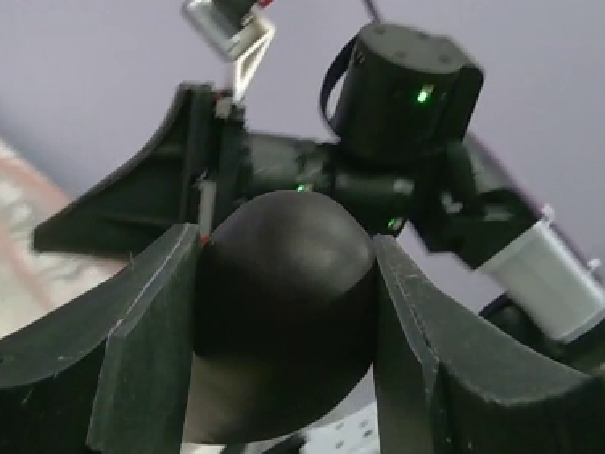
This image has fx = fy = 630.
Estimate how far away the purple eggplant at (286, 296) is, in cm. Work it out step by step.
True span ≈ 5.2 cm
Endpoints: (275, 435), (295, 192)
Span in the image = √((295 - 275)² + (435 - 192)²) = 244 px
Depth = focal length × true span / span in the image = 630 × 5.2 / 244 = 13.4 cm
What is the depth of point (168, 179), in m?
0.339
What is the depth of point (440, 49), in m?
0.340
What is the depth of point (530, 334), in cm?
54.0
